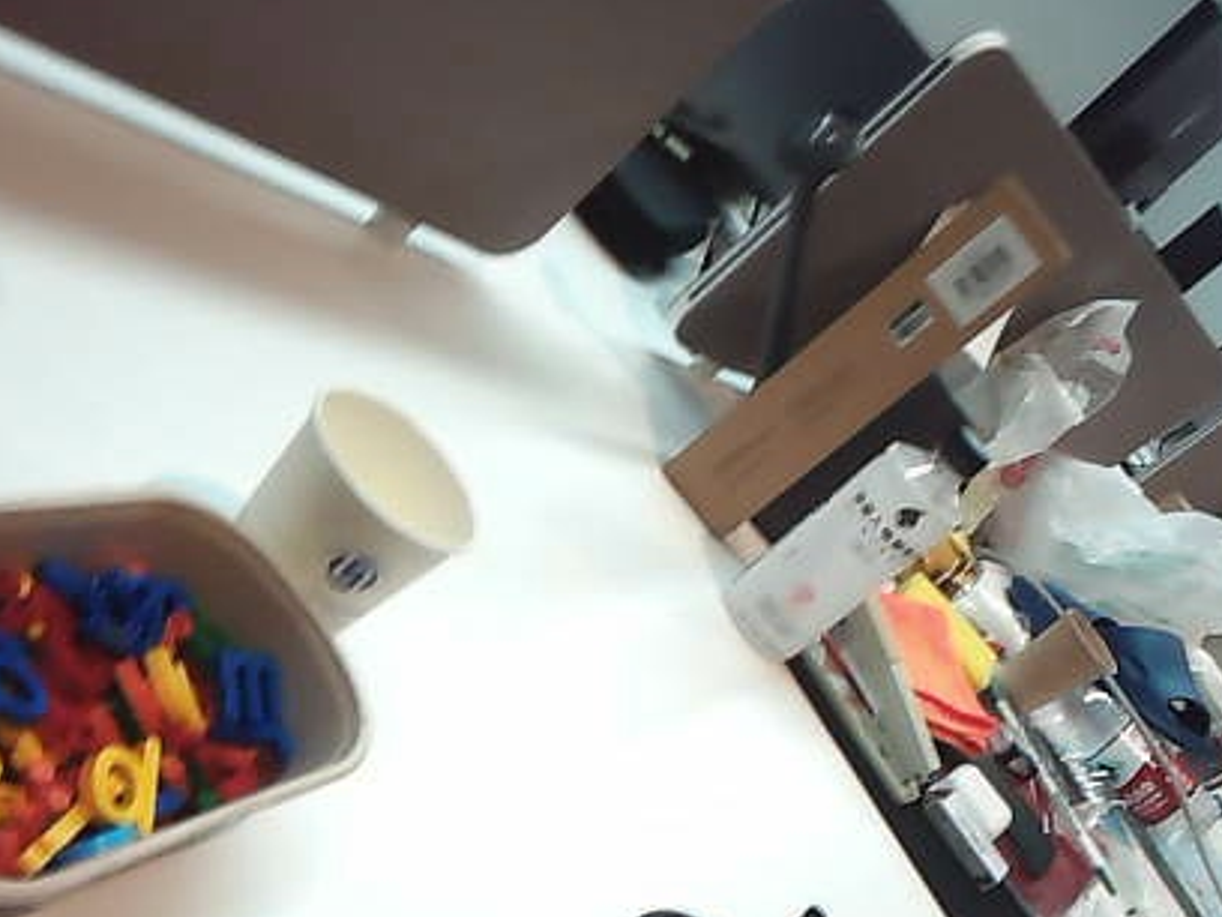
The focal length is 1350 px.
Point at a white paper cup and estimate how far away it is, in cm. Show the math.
Position in the image: (357, 507)
Opposite edges: (293, 438), (417, 576)
Span in pixels = sqrt((417 - 293)^2 + (576 - 438)^2) = 186 px
Real span ≈ 6.4 cm
Distance from the camera = focal length * real span / span in pixels = 1350 * 6.4 / 186 = 46.5 cm
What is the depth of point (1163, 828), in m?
1.397
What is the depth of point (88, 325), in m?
0.551
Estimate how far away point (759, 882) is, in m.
0.702
